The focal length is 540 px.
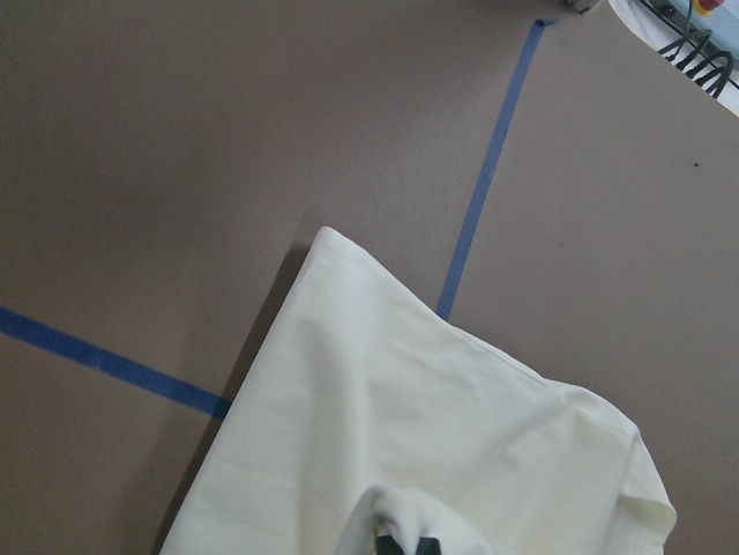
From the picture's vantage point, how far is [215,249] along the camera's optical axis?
287 mm

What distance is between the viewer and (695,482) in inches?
15.62

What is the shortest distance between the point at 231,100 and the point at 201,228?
0.078 metres

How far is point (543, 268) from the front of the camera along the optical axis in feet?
1.224

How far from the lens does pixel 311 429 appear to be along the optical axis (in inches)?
11.14

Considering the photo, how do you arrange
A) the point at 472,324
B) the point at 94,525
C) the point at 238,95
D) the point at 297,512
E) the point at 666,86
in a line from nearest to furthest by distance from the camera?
1. the point at 94,525
2. the point at 297,512
3. the point at 238,95
4. the point at 472,324
5. the point at 666,86

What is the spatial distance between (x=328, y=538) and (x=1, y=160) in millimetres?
245

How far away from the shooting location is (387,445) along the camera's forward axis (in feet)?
0.969

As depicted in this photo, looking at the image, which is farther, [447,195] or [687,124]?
[687,124]

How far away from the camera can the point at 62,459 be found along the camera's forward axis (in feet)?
0.795

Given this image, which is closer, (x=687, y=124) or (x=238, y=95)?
(x=238, y=95)

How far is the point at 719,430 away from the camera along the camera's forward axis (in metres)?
0.416

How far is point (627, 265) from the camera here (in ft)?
1.334

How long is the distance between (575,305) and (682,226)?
14.1 centimetres

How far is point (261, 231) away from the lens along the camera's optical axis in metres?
0.298

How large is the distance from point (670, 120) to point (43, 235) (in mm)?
471

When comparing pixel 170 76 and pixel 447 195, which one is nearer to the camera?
pixel 170 76

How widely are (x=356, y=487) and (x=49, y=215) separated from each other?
0.205 meters

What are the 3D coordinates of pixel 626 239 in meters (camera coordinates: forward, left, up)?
(0.411, -0.196, 0.031)

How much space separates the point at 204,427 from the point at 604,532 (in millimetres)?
259

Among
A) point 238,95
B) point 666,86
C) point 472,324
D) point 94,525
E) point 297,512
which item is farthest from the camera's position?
point 666,86

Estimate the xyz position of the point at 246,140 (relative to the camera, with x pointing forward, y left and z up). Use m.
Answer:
(0.304, 0.070, 0.079)

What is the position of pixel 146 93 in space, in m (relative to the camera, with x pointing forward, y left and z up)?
(0.286, 0.119, 0.100)
